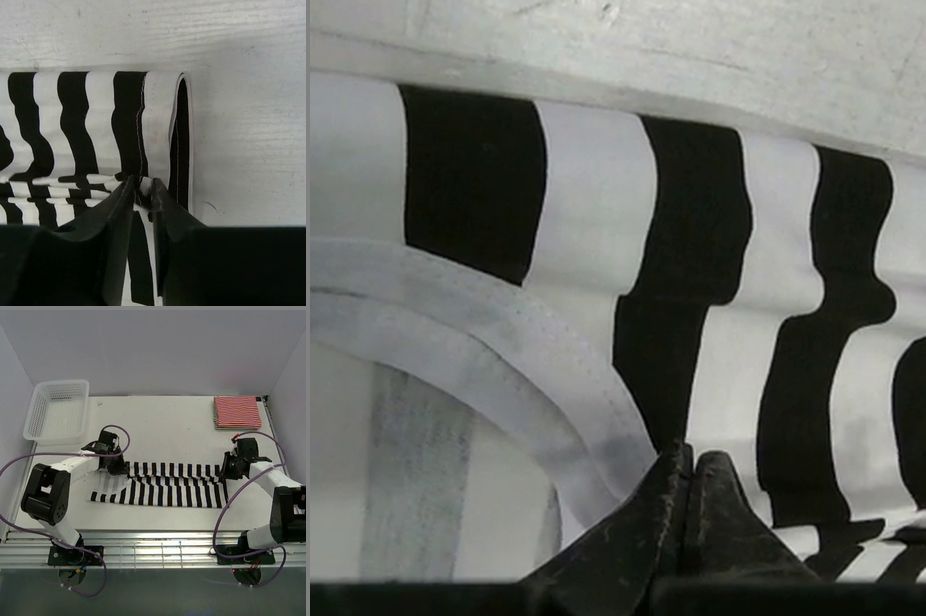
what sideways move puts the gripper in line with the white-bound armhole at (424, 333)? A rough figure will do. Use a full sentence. Compared with the fingertips, the white-bound armhole at (424, 333) sits off to the side by 0.05 m to the left.
